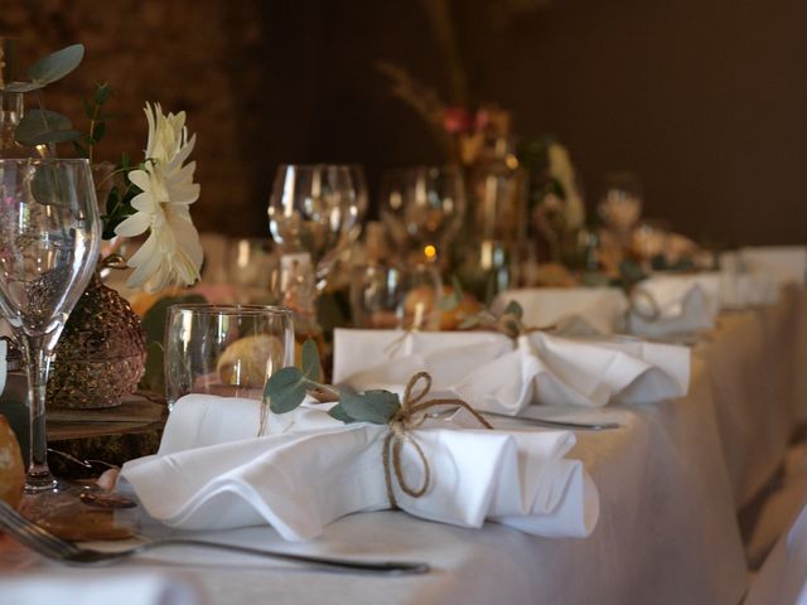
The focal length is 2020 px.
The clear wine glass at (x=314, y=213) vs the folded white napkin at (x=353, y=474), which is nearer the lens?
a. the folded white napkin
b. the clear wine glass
a.

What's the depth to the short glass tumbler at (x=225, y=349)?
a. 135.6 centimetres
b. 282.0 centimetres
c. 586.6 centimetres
a.

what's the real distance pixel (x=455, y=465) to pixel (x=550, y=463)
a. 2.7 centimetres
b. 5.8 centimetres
b.

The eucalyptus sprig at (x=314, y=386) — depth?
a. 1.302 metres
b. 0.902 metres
a.

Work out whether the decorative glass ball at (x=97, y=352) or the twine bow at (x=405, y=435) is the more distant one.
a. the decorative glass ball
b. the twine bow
a.

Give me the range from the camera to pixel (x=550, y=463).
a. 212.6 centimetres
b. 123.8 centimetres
b.

